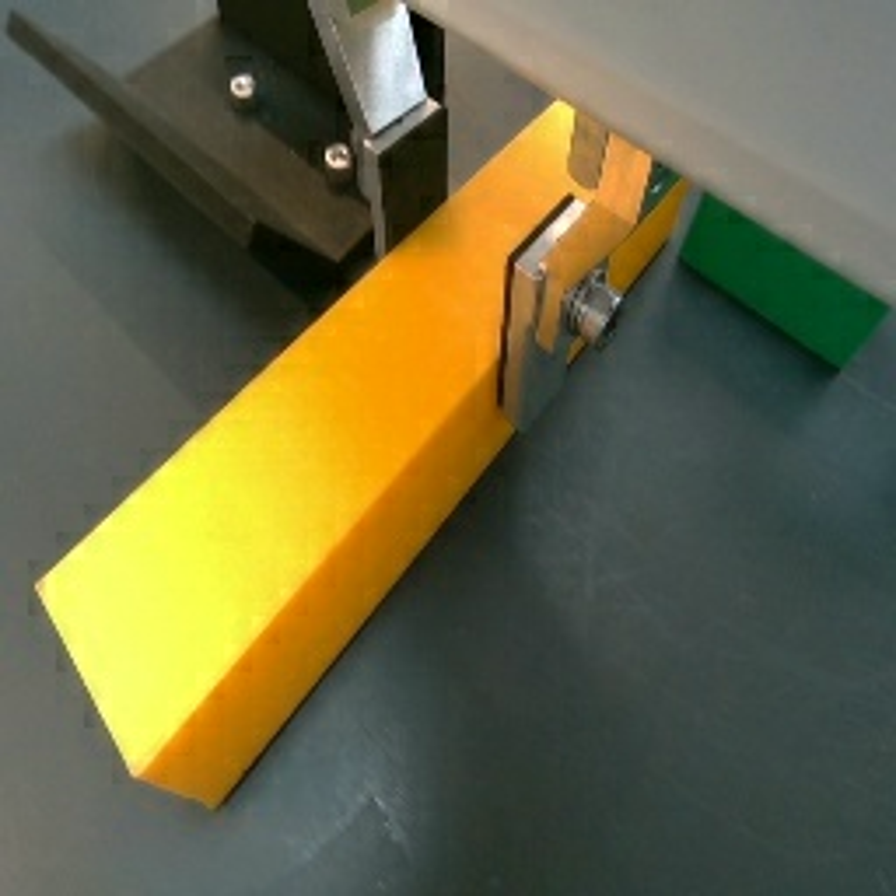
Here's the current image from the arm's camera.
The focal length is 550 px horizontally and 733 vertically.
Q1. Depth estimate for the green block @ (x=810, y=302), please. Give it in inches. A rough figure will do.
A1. 7 inches

